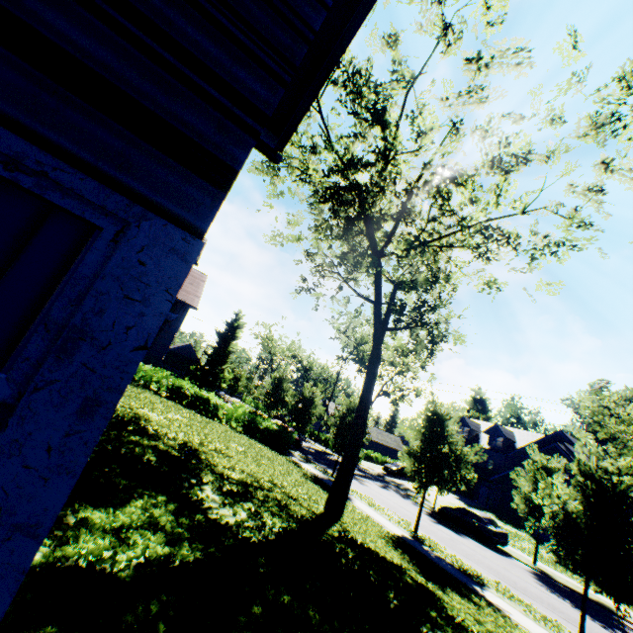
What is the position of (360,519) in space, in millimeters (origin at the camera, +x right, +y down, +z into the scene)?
(1965, 9076, 14133)

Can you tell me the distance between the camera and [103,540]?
3.88 meters

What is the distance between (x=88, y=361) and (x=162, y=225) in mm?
402

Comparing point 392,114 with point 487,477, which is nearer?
point 392,114

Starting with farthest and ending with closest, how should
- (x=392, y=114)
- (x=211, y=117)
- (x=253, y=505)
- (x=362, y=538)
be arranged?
1. (x=392, y=114)
2. (x=362, y=538)
3. (x=253, y=505)
4. (x=211, y=117)

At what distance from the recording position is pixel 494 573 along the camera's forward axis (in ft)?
49.8

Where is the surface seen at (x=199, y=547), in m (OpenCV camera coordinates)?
(-1.72, 3.40, 4.66)

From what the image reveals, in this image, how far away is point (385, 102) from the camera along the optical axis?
43.0ft

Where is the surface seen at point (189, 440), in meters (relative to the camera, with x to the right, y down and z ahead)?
(-4.64, 4.53, 11.56)

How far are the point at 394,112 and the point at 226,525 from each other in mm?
14898

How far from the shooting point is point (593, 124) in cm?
1029

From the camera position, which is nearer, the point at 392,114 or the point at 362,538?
the point at 362,538

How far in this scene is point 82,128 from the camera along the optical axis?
81 centimetres

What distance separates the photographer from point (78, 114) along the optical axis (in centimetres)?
81

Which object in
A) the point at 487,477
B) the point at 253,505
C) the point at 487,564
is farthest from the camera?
the point at 487,477

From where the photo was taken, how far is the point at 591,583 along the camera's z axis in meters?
11.1

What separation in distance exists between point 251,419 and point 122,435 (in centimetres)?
1744

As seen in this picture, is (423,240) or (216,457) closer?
(216,457)

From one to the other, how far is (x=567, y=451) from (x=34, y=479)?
41.5 metres

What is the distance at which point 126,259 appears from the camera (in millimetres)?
832

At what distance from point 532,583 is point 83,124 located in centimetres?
2377

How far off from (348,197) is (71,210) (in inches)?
583

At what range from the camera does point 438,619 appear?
6.48m
